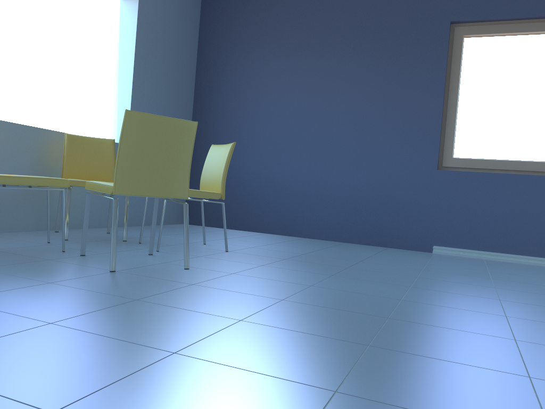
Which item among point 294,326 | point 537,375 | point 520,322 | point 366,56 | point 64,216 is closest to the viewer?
point 537,375

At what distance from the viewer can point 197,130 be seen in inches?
194

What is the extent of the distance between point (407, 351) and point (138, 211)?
11.2ft

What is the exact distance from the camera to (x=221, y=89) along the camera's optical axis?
4.84 meters

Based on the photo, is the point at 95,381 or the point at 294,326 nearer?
the point at 95,381

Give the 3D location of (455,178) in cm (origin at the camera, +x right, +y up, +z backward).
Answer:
(154, 22, -398)

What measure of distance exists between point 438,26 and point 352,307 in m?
3.21

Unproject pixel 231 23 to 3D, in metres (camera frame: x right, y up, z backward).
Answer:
(-0.42, 1.84, -4.80)

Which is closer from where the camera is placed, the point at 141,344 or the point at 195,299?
the point at 141,344

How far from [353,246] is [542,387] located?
9.81 ft

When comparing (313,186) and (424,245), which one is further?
(313,186)

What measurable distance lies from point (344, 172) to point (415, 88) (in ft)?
3.14

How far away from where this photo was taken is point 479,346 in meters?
1.36

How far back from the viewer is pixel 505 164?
3878 mm

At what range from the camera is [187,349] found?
1.14 meters

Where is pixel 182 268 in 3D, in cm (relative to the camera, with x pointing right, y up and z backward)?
(-43, -31, -226)

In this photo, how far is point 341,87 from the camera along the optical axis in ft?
14.3

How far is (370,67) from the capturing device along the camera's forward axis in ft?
14.0

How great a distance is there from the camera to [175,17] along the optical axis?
4547 millimetres

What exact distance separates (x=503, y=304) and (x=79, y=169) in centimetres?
275

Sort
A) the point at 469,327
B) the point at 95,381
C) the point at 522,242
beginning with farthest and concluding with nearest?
1. the point at 522,242
2. the point at 469,327
3. the point at 95,381

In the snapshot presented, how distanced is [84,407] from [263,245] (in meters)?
2.78

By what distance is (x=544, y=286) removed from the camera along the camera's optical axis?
265cm
